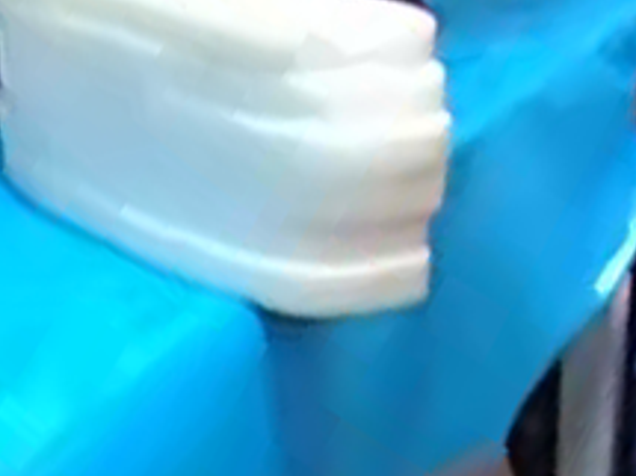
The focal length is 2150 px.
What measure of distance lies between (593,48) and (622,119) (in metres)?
0.07

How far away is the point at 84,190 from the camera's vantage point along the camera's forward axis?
2.922ft

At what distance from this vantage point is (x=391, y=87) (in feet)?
2.55

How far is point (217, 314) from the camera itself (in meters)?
0.79

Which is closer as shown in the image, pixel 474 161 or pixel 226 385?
pixel 226 385

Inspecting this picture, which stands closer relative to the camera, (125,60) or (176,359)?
(176,359)

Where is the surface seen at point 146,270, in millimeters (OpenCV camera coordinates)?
(-65, 12, 819)

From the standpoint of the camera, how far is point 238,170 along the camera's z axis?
810 mm

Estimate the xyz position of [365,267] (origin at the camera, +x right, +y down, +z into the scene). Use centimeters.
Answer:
(1.8, 1.1, 81.0)

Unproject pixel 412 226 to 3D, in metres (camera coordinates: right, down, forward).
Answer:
(0.035, -0.004, 0.811)

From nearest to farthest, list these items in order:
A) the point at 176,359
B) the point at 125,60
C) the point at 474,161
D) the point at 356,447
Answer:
the point at 176,359, the point at 125,60, the point at 356,447, the point at 474,161

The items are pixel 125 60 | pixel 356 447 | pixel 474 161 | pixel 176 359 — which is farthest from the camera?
pixel 474 161

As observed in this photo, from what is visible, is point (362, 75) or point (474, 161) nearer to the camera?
point (362, 75)

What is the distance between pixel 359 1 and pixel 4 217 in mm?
200

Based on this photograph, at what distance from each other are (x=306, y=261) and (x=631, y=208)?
0.66 metres

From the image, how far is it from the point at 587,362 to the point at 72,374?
1.02 metres

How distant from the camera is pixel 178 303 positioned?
0.79 meters

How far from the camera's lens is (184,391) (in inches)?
29.82

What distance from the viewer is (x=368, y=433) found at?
1.04 metres

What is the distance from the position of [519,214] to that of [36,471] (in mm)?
629

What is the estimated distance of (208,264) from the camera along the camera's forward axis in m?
0.82

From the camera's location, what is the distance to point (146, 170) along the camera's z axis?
0.85 meters

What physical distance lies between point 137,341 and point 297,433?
0.542 ft
